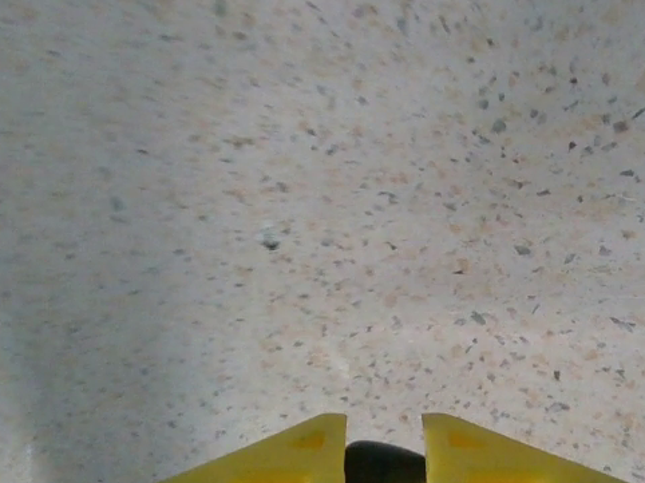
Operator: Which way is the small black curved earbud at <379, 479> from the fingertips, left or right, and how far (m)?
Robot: left by 0.001
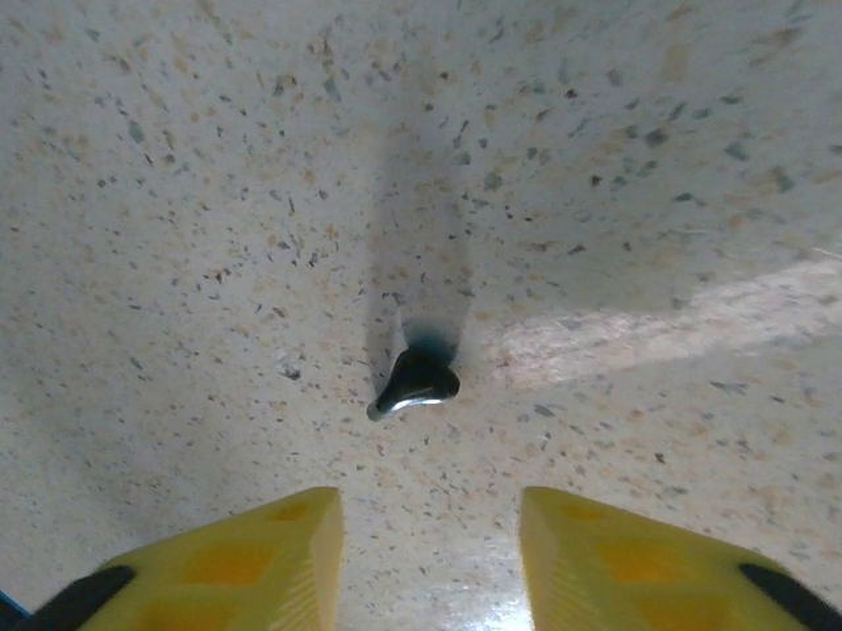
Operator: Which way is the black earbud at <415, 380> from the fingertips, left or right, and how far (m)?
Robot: left by 0.003
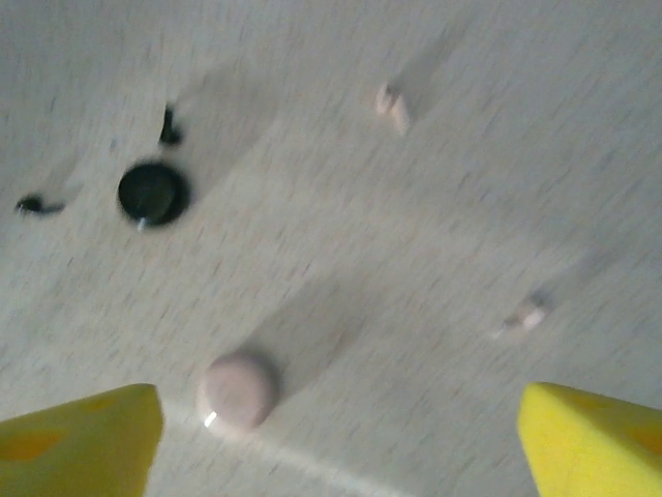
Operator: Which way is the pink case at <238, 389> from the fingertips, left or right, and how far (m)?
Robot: left by 0.064
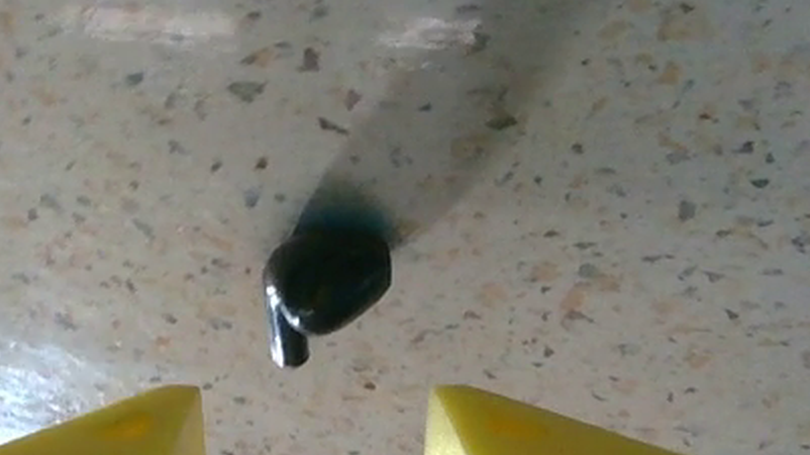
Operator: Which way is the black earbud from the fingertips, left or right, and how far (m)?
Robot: right by 0.002
